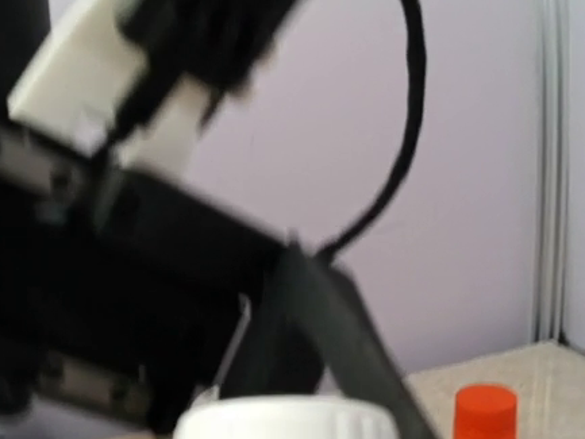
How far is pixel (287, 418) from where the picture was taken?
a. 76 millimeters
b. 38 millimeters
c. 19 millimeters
a
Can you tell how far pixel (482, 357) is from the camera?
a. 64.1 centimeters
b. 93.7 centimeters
b
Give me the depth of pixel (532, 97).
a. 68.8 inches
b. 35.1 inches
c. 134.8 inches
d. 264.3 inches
b
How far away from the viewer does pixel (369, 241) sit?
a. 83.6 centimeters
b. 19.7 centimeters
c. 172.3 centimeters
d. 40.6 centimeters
a
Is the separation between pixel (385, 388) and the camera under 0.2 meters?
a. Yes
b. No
a
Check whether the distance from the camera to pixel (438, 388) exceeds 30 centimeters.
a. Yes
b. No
a
